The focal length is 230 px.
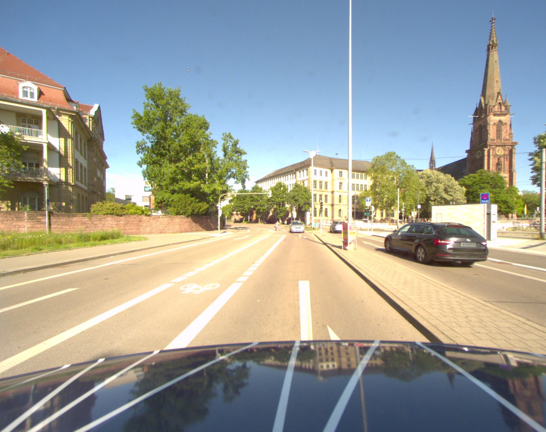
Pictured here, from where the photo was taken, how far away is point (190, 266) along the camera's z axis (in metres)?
9.60

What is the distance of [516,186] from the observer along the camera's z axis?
7055 centimetres

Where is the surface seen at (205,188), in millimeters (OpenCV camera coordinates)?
(-8710, -3660, 32818)

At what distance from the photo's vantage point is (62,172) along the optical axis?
32.9 metres

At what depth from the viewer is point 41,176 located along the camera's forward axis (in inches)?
1261

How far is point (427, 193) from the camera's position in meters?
63.6

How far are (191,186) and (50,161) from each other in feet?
56.7

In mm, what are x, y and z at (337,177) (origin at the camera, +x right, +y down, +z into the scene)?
(22512, -13099, 78221)

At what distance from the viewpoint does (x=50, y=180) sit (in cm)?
2997

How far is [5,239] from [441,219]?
28061mm

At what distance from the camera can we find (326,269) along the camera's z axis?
7849 mm

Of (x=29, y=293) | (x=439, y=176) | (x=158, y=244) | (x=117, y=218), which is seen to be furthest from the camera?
(x=439, y=176)

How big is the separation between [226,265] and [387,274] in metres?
5.89

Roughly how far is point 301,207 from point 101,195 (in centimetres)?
4651

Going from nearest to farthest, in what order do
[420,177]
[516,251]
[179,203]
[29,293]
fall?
[29,293], [516,251], [179,203], [420,177]

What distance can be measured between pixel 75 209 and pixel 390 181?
207ft

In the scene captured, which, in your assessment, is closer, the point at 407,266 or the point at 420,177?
the point at 407,266

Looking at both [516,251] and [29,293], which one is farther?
[516,251]

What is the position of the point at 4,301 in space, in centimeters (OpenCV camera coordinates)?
(-612, 197, 611)

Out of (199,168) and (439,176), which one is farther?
(439,176)

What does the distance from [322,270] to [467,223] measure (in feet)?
52.1

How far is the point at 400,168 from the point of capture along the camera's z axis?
59069mm

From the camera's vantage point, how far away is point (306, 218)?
67972mm
